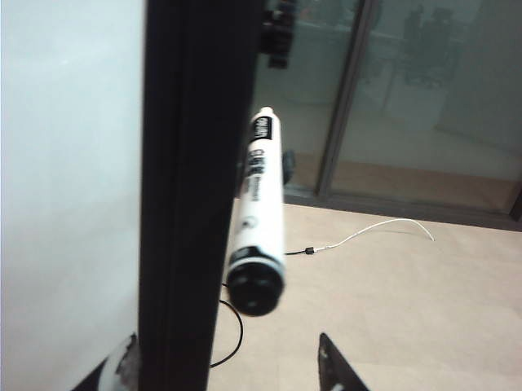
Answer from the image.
Relative to where the gripper currently aims, the pen seen at (261, 220) lies 0.7 cm right and 2.3 cm up.
The forward distance from the fingertips along the approach axis to the pen seen at (261, 220) is 2.0 cm.
